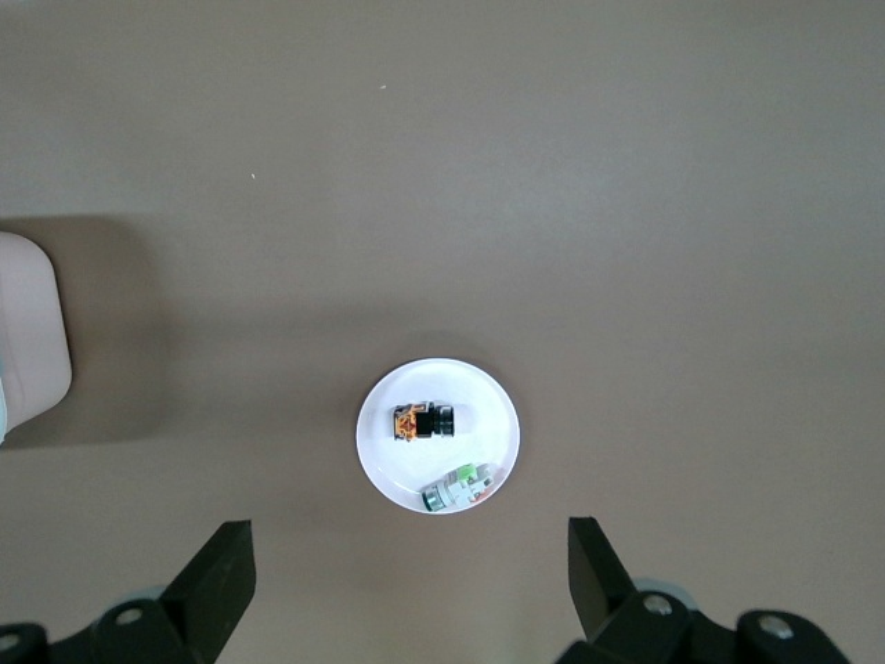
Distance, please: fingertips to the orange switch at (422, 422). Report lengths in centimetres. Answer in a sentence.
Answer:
The orange switch at (422, 422) sits 42.7 cm from the gripper's fingertips.
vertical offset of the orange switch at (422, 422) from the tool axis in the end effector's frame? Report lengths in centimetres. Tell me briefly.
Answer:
Move 8.6 cm down.
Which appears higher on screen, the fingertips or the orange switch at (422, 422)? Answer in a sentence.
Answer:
In the picture, the orange switch at (422, 422) appears higher than the fingertips.
